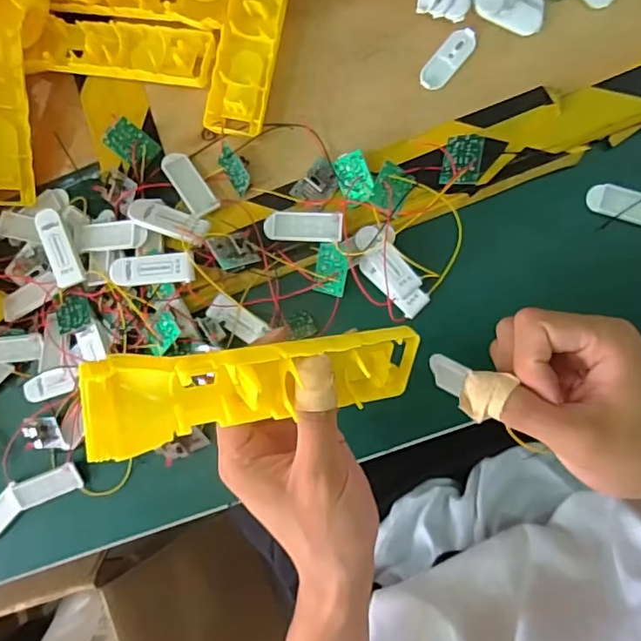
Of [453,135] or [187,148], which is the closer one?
[453,135]

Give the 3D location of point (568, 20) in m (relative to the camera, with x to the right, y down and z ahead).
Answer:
(0.174, -0.211, 0.369)

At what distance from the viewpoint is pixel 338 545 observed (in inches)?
10.87

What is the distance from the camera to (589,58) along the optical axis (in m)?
0.37

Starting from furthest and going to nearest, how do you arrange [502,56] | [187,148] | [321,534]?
[187,148]
[502,56]
[321,534]

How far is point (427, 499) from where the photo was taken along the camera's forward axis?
53.5cm

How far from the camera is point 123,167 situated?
420mm

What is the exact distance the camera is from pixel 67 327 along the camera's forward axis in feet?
1.35

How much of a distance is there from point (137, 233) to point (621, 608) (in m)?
0.38

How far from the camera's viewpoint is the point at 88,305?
41.7 cm

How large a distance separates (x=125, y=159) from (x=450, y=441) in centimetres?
39.9

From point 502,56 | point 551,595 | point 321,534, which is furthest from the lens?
point 502,56

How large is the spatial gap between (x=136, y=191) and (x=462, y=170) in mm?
236

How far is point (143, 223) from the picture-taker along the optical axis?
15.70 inches

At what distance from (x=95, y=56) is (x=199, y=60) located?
79 millimetres

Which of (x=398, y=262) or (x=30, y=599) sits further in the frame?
(x=30, y=599)

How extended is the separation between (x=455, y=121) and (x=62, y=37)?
0.31 m

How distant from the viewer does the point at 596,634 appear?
10.94 inches

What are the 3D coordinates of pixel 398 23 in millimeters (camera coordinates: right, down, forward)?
(57, -215, 385)

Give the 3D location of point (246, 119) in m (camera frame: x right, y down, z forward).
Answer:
(-0.054, -0.149, 0.401)

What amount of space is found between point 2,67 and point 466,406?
1.311ft

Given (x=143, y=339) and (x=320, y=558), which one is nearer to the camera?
(x=320, y=558)

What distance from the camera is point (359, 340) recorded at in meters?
0.28
